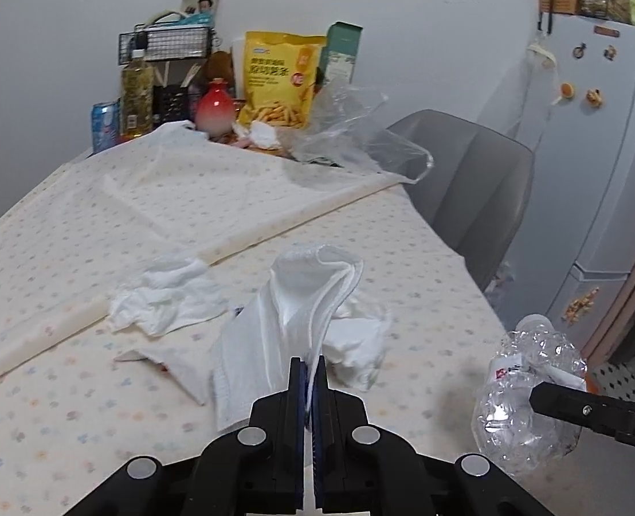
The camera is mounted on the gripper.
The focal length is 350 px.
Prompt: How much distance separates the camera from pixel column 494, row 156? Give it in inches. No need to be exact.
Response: Approximately 30 in.

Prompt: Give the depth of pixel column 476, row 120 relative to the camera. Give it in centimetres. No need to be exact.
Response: It's 115 cm away.

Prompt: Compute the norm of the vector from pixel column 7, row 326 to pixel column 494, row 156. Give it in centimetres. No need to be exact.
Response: Roughly 95 cm.

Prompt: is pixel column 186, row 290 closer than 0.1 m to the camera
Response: No

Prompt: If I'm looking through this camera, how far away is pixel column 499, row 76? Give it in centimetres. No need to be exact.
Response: Somewhere near 106 cm.

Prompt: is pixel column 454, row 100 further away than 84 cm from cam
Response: Yes

